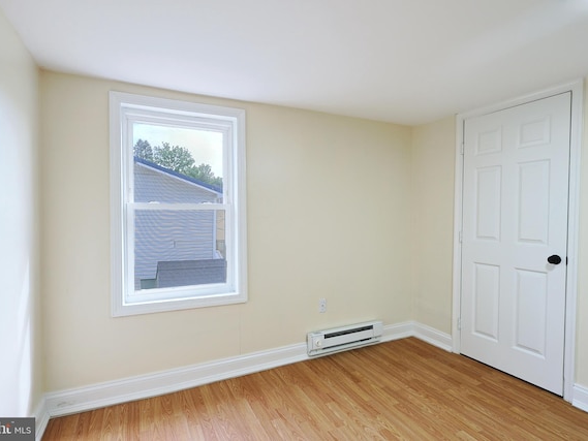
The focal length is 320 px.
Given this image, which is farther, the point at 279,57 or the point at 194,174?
the point at 194,174

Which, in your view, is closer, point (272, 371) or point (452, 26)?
point (452, 26)

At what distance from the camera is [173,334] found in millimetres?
2371

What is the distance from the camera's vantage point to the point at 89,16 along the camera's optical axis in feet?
4.84

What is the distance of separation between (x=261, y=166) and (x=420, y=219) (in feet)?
5.95

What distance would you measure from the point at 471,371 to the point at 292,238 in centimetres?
186

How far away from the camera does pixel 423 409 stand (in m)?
2.13

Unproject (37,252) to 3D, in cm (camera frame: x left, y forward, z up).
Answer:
(157, 195, -20)

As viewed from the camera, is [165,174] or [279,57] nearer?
[279,57]

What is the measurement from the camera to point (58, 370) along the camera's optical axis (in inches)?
81.7

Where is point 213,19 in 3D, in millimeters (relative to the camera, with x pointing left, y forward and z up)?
(382, 1503, 955)

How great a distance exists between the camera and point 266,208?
8.84 feet

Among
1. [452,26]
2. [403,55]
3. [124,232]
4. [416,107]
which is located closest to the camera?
[452,26]

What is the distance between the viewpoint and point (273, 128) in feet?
8.88

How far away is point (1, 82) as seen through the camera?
142cm

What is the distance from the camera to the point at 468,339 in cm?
288

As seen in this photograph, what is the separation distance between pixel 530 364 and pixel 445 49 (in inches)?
93.5

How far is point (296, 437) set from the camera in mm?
1865

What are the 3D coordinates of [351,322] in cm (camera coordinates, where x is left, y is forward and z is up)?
(-56, 309, -100)

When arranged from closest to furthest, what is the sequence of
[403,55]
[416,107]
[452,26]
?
[452,26] → [403,55] → [416,107]

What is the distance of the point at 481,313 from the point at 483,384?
60 cm

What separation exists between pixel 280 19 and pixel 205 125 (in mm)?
1247

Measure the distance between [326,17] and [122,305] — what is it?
2179 millimetres
